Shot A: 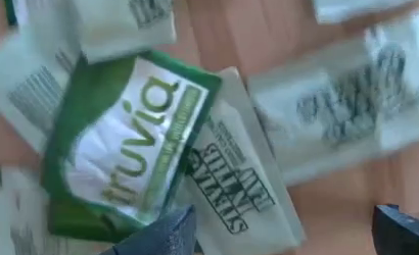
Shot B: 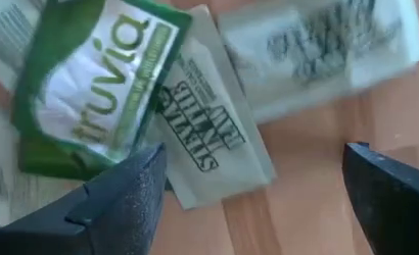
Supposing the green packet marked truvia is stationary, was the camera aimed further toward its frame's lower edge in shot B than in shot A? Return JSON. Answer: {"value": "yes"}
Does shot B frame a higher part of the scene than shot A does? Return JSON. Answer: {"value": "no"}
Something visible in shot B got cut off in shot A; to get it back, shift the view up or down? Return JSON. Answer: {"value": "down"}
